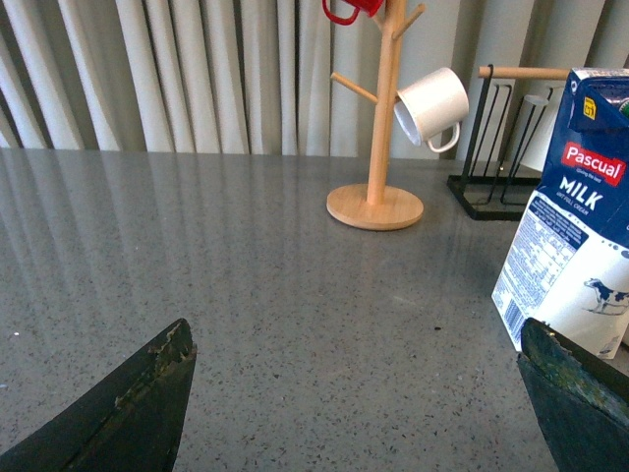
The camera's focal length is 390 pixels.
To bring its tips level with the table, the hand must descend 15.2 cm.
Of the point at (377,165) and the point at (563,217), the point at (563,217) is higher.
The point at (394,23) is 22.5 cm above the table.
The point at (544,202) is 10.7 cm above the table.
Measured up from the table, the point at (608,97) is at 18.8 cm.
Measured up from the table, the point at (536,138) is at 10.7 cm.
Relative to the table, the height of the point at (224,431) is 0.0 cm.
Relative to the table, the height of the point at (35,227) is 0.0 cm.
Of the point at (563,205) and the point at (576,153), the point at (576,153) is higher.
